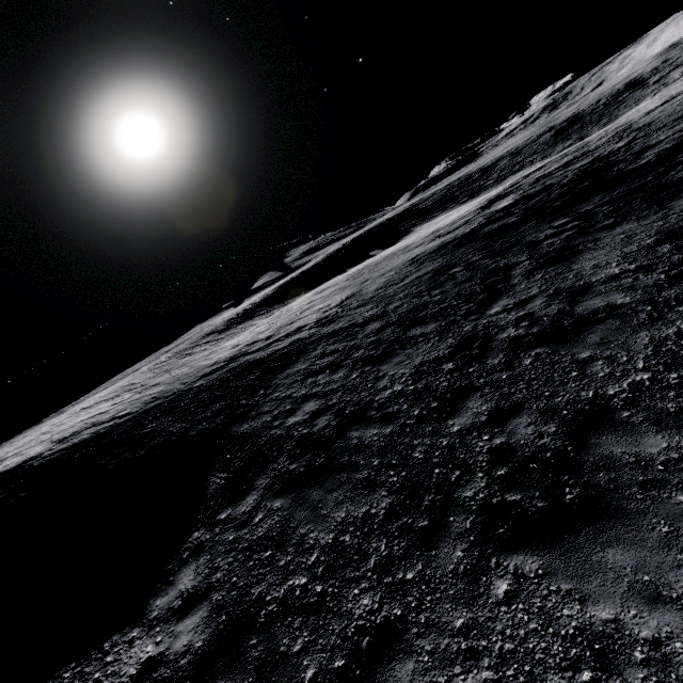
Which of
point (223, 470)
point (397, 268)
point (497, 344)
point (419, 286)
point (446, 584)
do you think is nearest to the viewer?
point (446, 584)

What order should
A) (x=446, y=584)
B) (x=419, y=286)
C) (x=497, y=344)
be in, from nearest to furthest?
(x=446, y=584), (x=497, y=344), (x=419, y=286)

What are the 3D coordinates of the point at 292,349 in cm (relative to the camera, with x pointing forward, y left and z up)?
(1309, 186, -31)

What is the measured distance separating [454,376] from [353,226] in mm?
75707

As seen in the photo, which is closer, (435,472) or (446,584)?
(446,584)

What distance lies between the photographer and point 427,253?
17.0m

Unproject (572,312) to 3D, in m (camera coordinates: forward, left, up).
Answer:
(7.32, -4.95, 0.63)

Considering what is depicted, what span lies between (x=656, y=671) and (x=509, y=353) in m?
4.99

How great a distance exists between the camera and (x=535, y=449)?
4.87 meters

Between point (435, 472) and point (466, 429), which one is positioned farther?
point (466, 429)

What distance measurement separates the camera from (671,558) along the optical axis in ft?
10.7

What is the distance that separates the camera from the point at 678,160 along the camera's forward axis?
39.7 ft

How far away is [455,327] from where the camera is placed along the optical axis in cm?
905

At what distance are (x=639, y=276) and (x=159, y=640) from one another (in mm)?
11100

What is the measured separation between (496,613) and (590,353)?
14.9 feet

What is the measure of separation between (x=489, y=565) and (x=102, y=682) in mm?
5644

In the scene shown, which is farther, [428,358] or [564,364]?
[428,358]

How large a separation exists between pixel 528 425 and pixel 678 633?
8.78 feet

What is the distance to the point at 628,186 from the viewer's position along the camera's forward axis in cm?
1227

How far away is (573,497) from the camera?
412 cm

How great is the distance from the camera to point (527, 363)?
6.52 meters

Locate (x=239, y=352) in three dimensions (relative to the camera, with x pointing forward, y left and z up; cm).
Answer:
(1641, 490, -54)

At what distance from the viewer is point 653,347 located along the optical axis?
218 inches
